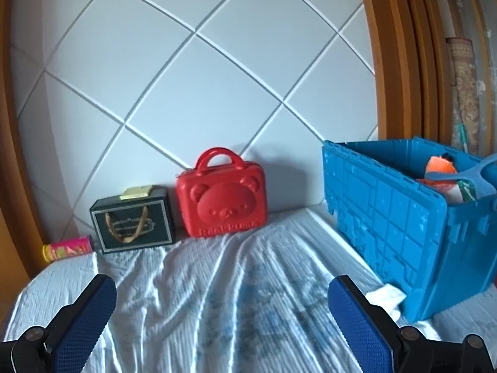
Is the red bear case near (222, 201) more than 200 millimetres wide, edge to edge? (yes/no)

Yes

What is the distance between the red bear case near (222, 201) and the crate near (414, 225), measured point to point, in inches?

Straight line: 22.6 inches.

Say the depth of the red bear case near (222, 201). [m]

Its depth is about 0.831 metres.

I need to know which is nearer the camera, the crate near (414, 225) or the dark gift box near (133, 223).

It looks like the crate is nearer.

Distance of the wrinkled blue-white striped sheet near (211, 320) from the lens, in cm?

Somewhere near 54.7 centimetres.

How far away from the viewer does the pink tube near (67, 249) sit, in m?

Depth: 0.838 metres.

